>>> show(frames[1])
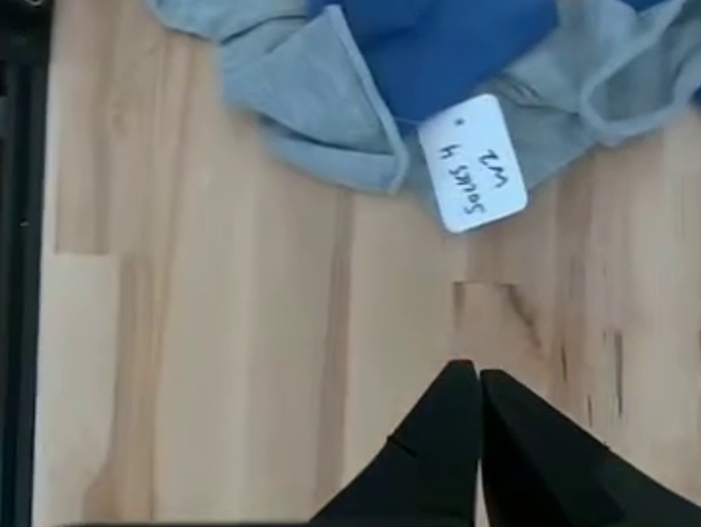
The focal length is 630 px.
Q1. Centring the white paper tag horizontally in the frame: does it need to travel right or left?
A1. Left.

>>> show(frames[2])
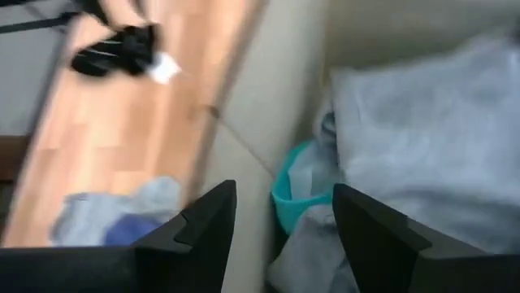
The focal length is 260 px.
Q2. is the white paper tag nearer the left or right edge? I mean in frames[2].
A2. Left.

